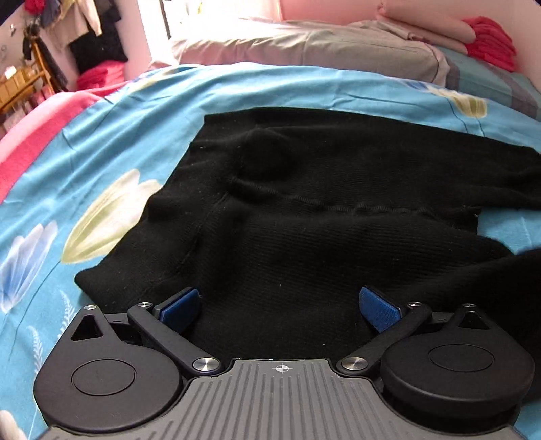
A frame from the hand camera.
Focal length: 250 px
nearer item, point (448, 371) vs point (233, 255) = point (448, 371)
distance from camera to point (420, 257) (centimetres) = 13.9
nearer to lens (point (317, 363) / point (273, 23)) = point (317, 363)
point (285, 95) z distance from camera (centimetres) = 30.9
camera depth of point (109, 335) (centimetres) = 6.7
